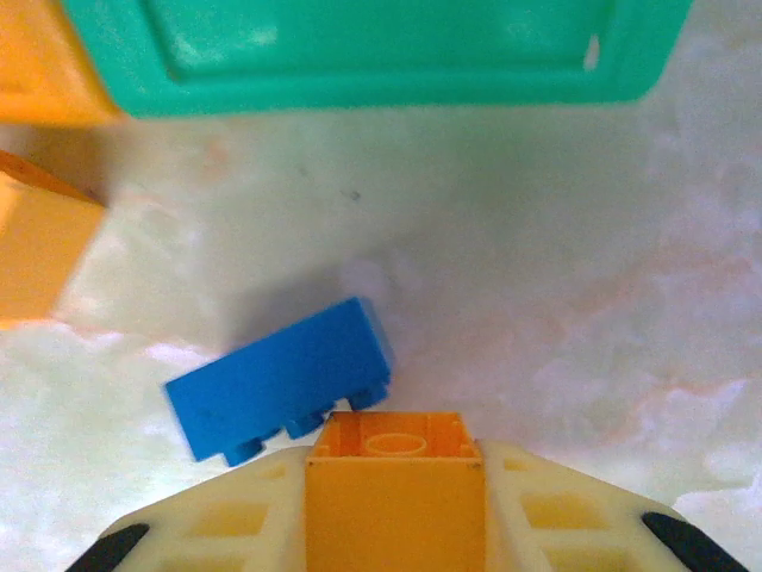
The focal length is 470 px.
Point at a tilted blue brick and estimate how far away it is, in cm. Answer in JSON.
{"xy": [280, 396], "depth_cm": 10.1}
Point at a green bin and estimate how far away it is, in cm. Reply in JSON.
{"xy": [381, 60], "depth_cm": 9.8}
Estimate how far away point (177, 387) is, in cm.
10.2
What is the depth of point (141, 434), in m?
0.13
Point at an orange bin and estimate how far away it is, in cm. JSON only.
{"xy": [36, 60], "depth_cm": 9.6}
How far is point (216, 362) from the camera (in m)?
0.10
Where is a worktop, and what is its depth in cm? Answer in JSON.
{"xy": [572, 298], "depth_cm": 12.9}
